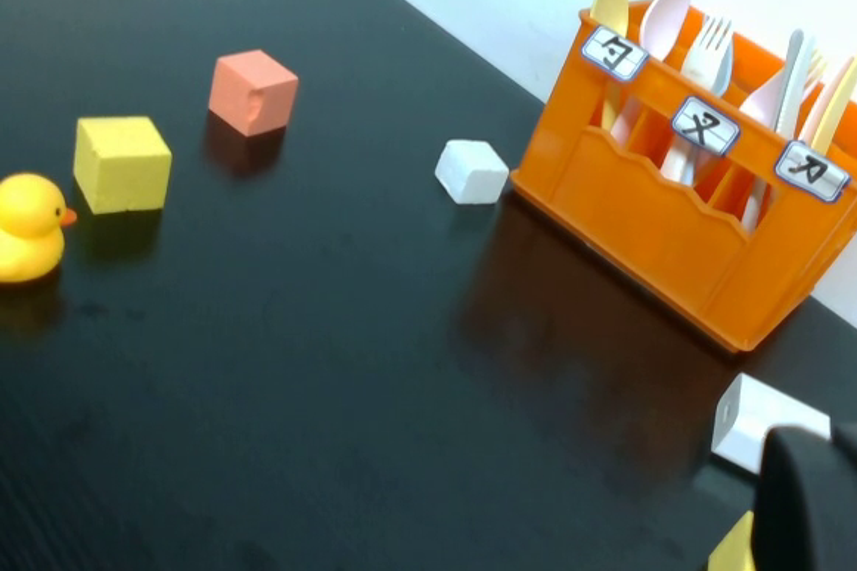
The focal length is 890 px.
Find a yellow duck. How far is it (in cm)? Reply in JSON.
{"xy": [34, 213], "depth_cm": 39.1}
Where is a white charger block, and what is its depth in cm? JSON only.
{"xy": [753, 407], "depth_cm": 47.6}
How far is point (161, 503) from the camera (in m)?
0.344
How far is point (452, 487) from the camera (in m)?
0.400
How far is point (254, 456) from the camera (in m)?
0.375
